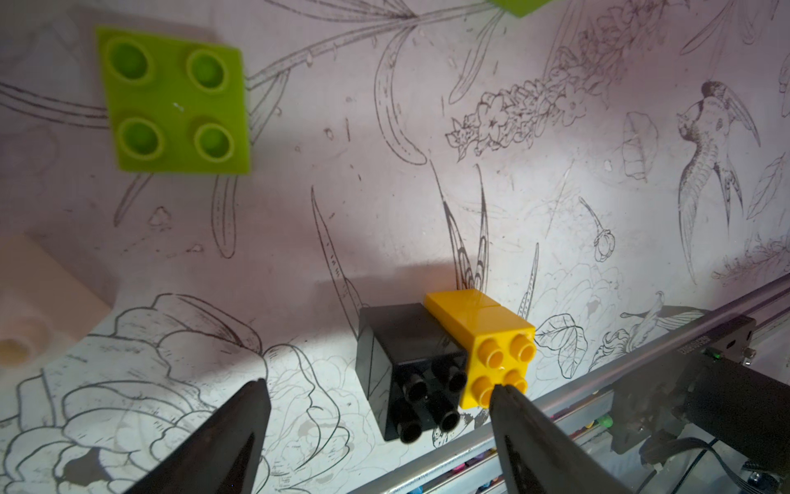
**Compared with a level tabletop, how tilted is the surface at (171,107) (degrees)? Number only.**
1

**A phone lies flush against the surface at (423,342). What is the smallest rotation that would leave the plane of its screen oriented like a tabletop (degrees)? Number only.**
90

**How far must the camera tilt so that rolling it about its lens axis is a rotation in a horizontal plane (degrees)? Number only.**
28

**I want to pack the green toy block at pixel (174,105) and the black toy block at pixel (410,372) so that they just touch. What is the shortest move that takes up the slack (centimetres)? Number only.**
6.9

